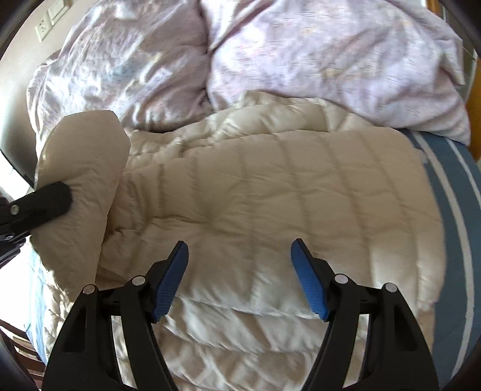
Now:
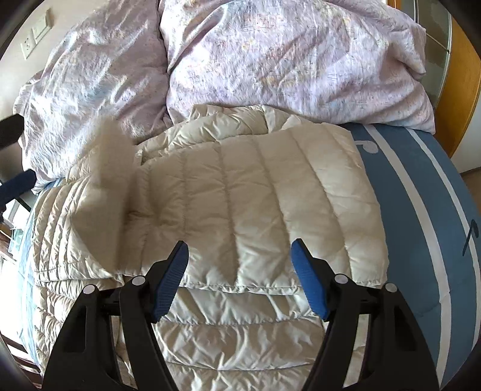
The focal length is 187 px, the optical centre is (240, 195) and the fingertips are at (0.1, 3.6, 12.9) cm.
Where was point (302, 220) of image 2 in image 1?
[383, 237]
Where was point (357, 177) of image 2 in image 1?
[428, 192]
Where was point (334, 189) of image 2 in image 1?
[410, 203]
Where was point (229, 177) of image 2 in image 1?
[301, 180]
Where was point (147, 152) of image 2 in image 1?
[186, 141]
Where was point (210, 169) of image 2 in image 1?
[277, 168]
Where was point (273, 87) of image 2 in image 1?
[332, 80]
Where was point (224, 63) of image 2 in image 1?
[281, 47]
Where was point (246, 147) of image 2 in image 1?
[315, 145]
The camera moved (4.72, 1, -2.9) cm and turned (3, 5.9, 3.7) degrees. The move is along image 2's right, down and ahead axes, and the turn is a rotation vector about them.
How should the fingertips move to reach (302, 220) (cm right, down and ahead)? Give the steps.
In image 1: (383, 237)
Lens distortion: too large to triangulate
Depth ~ 14.3 cm
Right of the camera ~ 4.9 cm
Down from the camera ~ 2.0 cm
From the fingertips = (right, down, depth) - fingertips = (4.9, 2.0, 14.3) - (0.1, 3.6, 12.9) = (4.8, -1.6, 1.4) cm
Between the fingers? no
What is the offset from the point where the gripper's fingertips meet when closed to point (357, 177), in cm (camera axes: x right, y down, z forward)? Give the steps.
In image 1: (428, 192)
Lens distortion: too large to triangulate
Depth ~ 14.6 cm
Right of the camera ~ 10.7 cm
Down from the camera ~ -1.6 cm
From the fingertips = (right, down, depth) - fingertips = (10.7, -1.6, 14.6) - (0.1, 3.6, 12.9) = (10.6, -5.2, 1.7) cm
Between the fingers? no
